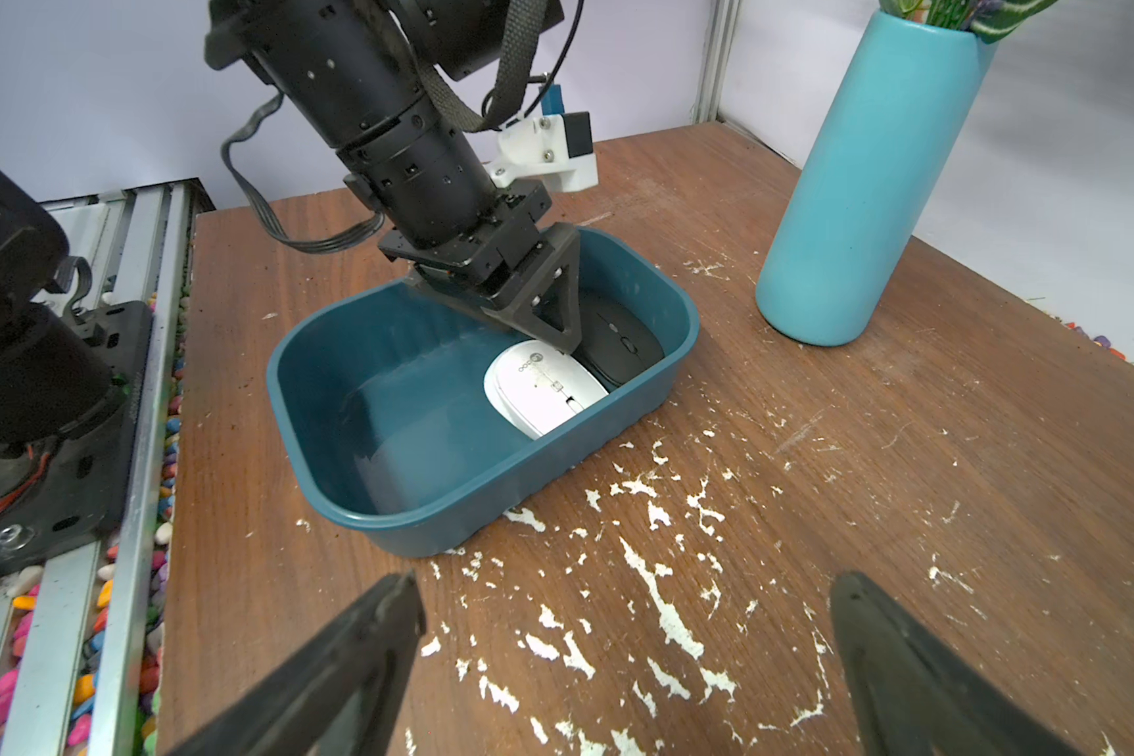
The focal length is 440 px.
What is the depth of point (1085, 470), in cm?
32.1
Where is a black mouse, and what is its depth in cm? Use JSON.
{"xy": [622, 349], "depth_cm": 32.4}
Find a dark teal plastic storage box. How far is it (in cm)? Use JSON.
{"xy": [411, 464], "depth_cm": 27.7}
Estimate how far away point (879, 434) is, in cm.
32.8
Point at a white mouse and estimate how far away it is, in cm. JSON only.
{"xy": [538, 387], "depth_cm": 28.7}
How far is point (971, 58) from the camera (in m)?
0.256
